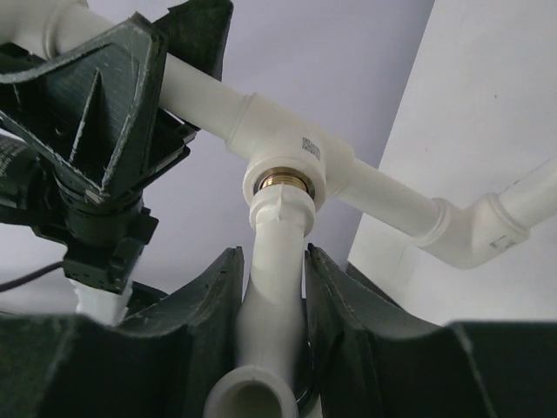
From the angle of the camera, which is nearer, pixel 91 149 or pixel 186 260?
pixel 91 149

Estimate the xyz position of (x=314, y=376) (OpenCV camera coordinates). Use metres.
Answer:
(0.011, 0.050, 0.101)

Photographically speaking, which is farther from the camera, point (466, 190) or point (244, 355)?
point (466, 190)

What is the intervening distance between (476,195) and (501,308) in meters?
0.125

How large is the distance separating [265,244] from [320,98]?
63.8cm

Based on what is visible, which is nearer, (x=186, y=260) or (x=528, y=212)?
(x=528, y=212)

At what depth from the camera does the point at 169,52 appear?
173 millimetres

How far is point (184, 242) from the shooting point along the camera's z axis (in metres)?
0.735

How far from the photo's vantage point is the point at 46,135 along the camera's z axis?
151 millimetres

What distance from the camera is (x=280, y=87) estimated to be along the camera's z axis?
2.307ft

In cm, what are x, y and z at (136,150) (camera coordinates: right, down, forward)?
(-6.4, -2.7, 15.4)

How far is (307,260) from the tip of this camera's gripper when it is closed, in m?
0.027

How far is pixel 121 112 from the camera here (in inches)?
5.41

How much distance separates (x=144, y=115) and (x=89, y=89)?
23 mm

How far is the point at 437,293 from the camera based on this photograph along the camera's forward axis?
14.51 inches

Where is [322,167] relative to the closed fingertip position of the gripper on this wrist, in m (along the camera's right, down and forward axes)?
(0.023, -0.038, 0.012)

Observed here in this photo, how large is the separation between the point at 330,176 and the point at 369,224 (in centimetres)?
46.4

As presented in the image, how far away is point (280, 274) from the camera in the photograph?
0.391ft

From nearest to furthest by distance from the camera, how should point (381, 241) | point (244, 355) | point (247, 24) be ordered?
point (244, 355), point (381, 241), point (247, 24)

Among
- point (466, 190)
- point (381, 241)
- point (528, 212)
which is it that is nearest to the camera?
point (528, 212)

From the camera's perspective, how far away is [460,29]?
49.8 cm

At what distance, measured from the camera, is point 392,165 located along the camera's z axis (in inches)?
23.13

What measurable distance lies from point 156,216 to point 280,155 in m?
0.626

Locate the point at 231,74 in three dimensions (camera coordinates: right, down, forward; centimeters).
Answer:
(-9.3, -27.7, 69.4)

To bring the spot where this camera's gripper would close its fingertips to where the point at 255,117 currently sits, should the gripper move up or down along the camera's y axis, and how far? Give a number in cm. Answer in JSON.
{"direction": "up", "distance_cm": 6.3}

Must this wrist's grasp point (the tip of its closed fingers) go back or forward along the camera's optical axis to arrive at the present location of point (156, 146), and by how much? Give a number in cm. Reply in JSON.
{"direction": "forward", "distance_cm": 3.3}

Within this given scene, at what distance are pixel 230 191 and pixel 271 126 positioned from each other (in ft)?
1.855
